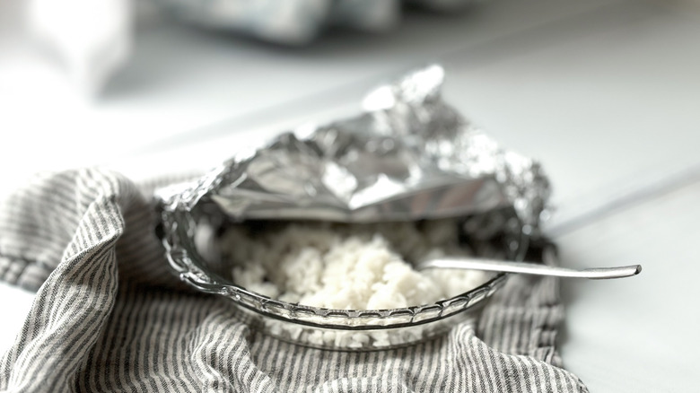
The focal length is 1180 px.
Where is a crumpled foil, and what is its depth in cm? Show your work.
Pixel: (376, 168)
Edges: (158, 192), (532, 160)
Span in the image = √((532 - 158)² + (192 - 160)²) = 375 px
Real span ≈ 25.6 cm
Distance from the camera = focal length · real span / span in the image = 1180 · 25.6 / 375 = 80.6 cm
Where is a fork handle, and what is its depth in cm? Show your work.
Pixel: (529, 268)
Edges: (421, 263), (636, 274)
Span in the image = √((636 - 421)² + (274 - 263)²) = 215 px
Real span ≈ 13.0 cm
Distance from the camera = focal length · real span / span in the image = 1180 · 13.0 / 215 = 71.3 cm
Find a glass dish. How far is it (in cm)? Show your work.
Pixel: (333, 319)
Edges: (174, 271), (484, 303)
Span in the image = √((484 - 174)² + (303 - 271)²) = 312 px
Real span ≈ 18.5 cm
Distance from the camera = focal length · real span / span in the image = 1180 · 18.5 / 312 = 70.0 cm
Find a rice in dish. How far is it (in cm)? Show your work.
Pixel: (348, 263)
Edges: (222, 255), (485, 274)
Span in the image = √((485 - 222)² + (274 - 255)²) = 264 px
Real span ≈ 16.9 cm
Distance from the camera = focal length · real span / span in the image = 1180 · 16.9 / 264 = 75.5 cm
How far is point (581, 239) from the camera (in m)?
0.832
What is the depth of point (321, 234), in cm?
77.5
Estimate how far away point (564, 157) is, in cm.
94.0
